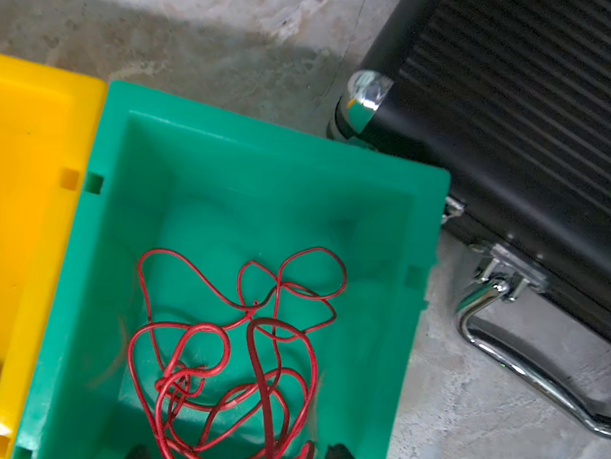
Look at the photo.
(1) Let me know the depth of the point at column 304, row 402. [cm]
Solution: The point at column 304, row 402 sits about 18.8 cm away.
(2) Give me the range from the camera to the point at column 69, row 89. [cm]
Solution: It's 12.1 cm away.
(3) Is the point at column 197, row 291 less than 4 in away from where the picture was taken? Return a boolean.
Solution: false
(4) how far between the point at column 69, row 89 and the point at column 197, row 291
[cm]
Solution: ~10.6 cm
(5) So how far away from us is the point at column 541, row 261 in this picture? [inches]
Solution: 6.8 in or so.
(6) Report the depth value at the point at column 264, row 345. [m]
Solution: The depth is 0.192 m.
